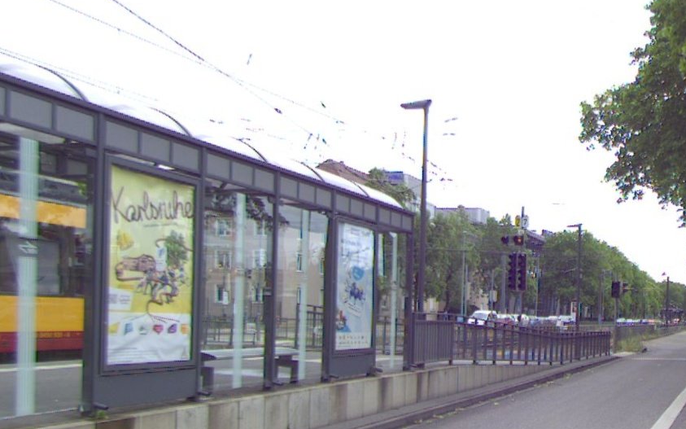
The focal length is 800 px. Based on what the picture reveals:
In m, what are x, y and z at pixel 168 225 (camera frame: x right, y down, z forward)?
(-1.67, 0.14, 8.50)

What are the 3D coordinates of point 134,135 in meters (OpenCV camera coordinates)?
(-1.85, -0.66, 8.10)

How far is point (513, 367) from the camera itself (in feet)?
61.9

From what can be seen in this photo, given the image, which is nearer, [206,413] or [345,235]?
[206,413]

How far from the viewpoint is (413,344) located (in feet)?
45.4

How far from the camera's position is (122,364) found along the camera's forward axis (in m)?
7.75

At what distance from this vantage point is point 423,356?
14060mm

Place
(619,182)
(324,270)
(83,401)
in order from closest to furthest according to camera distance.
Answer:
(83,401)
(324,270)
(619,182)

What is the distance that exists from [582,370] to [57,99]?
16646mm

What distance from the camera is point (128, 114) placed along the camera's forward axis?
7.93 metres

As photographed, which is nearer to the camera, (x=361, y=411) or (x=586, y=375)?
(x=361, y=411)

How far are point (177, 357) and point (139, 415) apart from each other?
2.84 ft

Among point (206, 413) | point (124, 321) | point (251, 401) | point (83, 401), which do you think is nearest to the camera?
point (83, 401)

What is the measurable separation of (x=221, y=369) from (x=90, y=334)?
3967 mm

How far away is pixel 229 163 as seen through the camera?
935 cm

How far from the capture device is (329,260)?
11246mm

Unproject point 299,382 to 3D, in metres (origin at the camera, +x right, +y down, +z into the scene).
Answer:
(-0.53, 2.04, 10.25)

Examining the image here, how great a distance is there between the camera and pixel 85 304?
7.45 m

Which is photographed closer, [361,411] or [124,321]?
[124,321]

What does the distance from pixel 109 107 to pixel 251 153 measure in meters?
2.64

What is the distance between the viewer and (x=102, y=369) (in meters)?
7.57

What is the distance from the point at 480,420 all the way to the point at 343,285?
2.69 meters

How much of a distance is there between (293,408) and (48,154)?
3.79 metres
